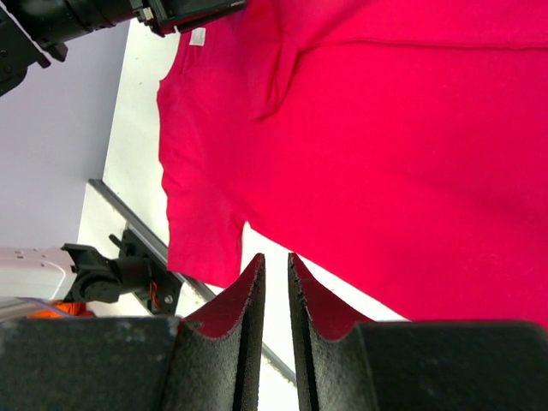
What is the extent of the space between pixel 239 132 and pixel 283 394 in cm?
34.6

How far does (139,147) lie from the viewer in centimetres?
62.3

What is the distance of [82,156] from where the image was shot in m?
0.72

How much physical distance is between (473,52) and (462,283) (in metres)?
0.20

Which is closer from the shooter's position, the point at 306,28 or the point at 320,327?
the point at 320,327

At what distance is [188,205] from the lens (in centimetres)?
53.4

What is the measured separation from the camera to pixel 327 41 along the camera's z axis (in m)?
0.36

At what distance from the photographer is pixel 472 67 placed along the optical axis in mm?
279

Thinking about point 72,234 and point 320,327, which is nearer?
point 320,327

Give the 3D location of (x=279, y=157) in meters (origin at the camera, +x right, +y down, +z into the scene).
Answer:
(-0.002, -0.065, 0.413)

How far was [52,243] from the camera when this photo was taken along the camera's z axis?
774 millimetres

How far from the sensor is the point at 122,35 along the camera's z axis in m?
0.66

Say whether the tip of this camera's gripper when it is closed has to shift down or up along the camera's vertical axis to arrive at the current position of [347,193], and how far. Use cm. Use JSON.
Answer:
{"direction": "up", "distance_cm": 3.7}

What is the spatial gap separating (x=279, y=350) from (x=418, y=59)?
367 millimetres

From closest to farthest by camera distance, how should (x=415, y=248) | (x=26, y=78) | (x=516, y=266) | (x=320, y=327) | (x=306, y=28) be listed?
(x=320, y=327), (x=516, y=266), (x=415, y=248), (x=306, y=28), (x=26, y=78)

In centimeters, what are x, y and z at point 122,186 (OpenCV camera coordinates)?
(-32.1, -5.0, 67.7)

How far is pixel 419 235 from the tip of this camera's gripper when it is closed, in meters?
0.21

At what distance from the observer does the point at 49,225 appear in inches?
29.41

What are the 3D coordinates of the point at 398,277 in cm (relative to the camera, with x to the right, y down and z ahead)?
(11.6, 6.6, 33.0)

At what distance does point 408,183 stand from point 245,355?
11.36 inches

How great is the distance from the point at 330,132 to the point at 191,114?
9.92 inches

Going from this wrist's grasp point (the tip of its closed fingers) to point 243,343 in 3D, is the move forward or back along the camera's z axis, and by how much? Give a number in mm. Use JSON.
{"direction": "back", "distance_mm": 88}

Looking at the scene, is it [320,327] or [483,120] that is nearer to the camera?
[320,327]

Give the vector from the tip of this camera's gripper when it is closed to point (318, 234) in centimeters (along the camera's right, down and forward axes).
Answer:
(4.4, 0.9, 23.4)

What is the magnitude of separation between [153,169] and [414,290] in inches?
18.64

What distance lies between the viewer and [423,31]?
0.30 m

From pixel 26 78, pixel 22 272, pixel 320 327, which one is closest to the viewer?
pixel 320 327
